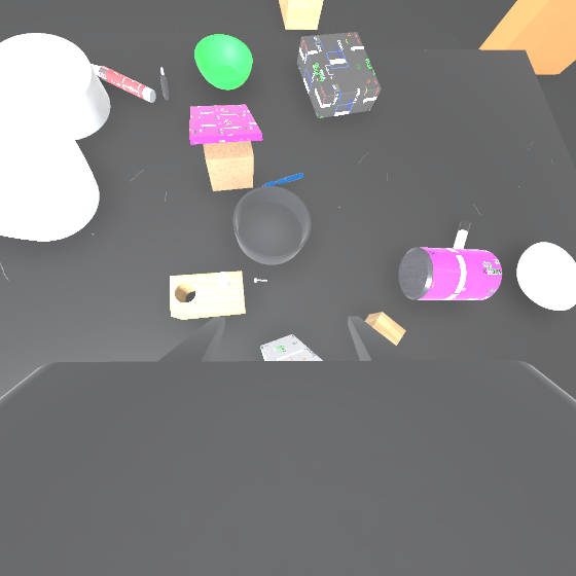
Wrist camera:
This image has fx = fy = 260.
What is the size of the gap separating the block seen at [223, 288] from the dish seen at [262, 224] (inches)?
1.2
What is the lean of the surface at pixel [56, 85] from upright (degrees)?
90
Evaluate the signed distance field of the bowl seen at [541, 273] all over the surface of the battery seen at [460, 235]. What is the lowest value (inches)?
3.4
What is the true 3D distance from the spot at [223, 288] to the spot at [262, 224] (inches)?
5.0
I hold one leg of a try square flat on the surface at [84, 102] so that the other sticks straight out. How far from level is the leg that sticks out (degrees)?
0
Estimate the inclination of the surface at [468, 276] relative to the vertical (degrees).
73
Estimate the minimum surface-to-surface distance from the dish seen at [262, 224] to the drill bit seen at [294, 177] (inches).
0.8
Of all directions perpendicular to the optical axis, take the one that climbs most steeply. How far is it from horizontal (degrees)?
14
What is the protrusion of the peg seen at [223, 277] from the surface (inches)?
0.8
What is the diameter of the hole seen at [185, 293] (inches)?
0.9
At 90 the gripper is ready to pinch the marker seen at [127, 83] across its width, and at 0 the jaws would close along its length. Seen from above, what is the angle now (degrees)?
23
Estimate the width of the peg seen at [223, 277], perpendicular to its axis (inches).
0.6
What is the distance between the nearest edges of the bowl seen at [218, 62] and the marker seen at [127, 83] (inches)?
2.9
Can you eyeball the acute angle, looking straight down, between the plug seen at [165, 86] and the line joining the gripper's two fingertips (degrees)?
78
